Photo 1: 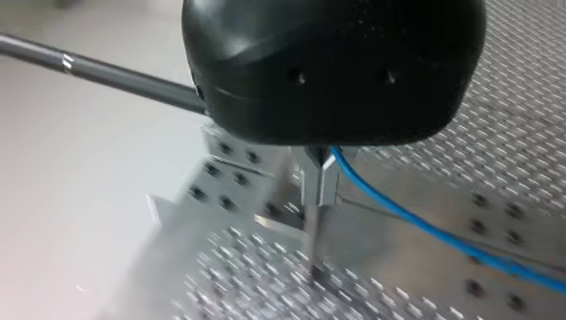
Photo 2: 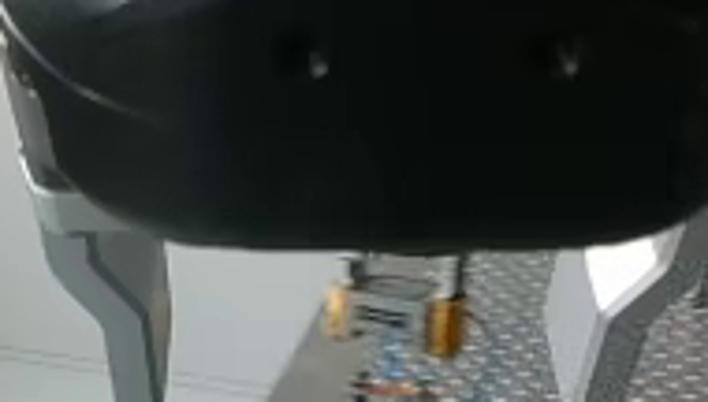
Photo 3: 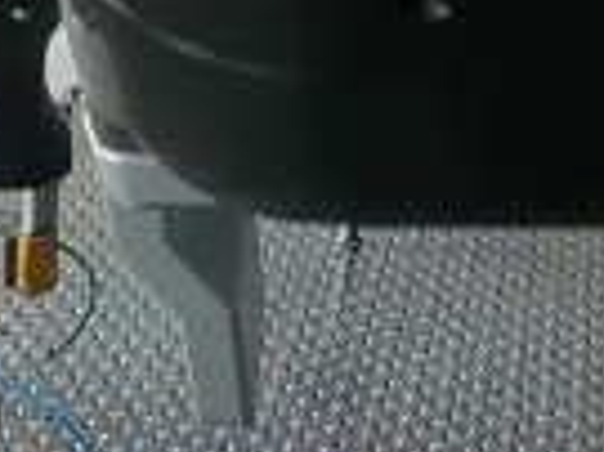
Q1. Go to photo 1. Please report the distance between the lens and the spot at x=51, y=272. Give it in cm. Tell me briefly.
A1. Roughly 106.4 cm.

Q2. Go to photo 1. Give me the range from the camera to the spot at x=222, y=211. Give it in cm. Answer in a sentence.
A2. The spot at x=222, y=211 sits about 35.9 cm away.

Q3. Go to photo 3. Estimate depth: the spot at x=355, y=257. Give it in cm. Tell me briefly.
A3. 92.6 cm or so.

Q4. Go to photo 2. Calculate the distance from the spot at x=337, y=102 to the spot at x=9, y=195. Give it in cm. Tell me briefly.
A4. 177.8 cm or so.

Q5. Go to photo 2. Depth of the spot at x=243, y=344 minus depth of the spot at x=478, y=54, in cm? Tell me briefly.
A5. Something like 170.9 cm.

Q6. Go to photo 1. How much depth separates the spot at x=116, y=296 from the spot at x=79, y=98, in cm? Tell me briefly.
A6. About 120.2 cm further away.

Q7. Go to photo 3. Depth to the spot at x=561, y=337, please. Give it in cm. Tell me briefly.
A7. 86.3 cm, roughly.

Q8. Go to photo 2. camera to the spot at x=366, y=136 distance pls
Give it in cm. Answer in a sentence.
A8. The spot at x=366, y=136 sits about 9.5 cm away.

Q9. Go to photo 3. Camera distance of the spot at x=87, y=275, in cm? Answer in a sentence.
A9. It's about 88.7 cm away.

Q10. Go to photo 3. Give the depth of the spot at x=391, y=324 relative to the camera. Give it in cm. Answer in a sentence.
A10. It's 86.2 cm away.

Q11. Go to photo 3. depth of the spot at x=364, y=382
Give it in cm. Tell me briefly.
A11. Approximately 81.0 cm.

